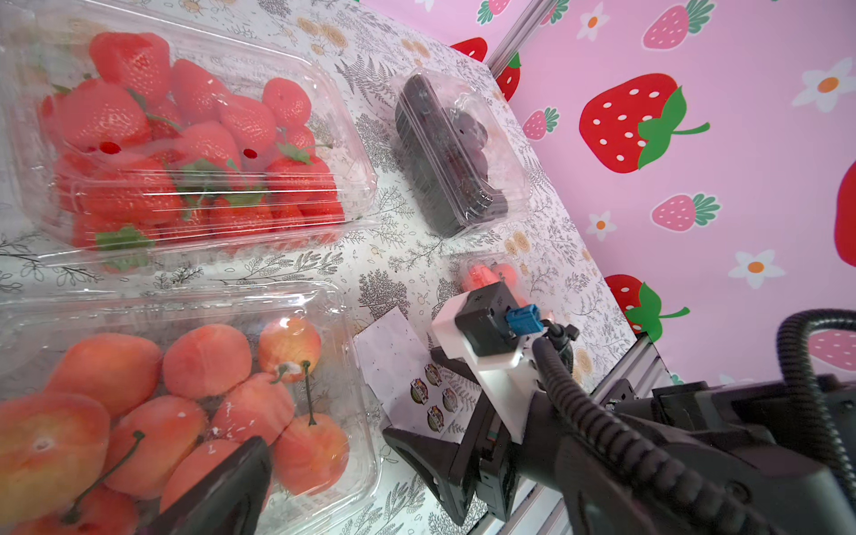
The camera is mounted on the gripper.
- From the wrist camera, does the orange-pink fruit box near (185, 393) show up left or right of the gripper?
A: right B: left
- B: left
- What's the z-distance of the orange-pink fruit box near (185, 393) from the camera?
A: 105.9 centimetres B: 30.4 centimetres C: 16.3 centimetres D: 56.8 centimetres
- C: 16.3 centimetres
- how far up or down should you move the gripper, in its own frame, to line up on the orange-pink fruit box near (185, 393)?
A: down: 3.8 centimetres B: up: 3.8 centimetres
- A: down: 3.8 centimetres
